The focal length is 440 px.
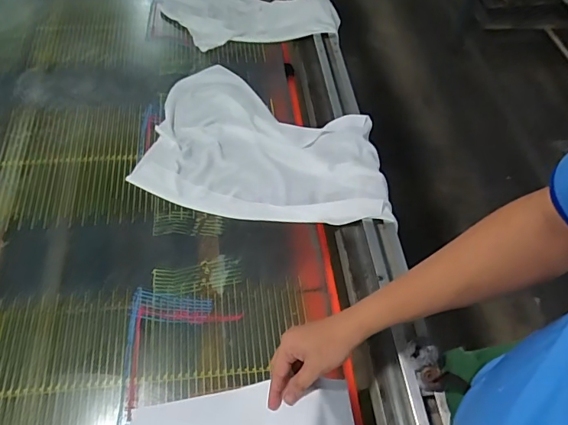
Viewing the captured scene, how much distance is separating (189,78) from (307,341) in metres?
0.597

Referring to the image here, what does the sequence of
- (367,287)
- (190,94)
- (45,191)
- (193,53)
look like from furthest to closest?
(193,53) → (190,94) → (45,191) → (367,287)

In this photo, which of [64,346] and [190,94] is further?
[190,94]

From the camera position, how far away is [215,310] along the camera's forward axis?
635 mm

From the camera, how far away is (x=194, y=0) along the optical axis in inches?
40.29

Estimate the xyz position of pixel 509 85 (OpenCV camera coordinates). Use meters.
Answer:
(0.929, -0.525, 1.848)

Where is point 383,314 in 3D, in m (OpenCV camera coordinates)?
(0.112, 0.116, 0.493)

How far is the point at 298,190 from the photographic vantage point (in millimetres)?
752

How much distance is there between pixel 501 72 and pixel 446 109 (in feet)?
1.021

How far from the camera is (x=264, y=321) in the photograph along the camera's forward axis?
2.068 ft

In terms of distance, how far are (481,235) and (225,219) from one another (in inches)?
15.91

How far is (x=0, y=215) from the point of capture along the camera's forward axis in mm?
696

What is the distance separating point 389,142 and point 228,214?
1.259 meters

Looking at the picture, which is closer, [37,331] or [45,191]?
[37,331]

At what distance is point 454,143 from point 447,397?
54.02 inches

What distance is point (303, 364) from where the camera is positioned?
536 mm

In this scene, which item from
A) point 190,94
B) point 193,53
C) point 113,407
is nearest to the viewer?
point 113,407

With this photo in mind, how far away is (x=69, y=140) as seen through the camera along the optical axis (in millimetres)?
797

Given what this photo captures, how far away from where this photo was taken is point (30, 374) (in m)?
0.566

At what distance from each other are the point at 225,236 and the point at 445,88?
4.988ft

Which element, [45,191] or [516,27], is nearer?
[45,191]

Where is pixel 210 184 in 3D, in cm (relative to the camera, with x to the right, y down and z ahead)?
(-12.8, -4.9, 75.7)

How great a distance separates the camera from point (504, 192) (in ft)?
5.377
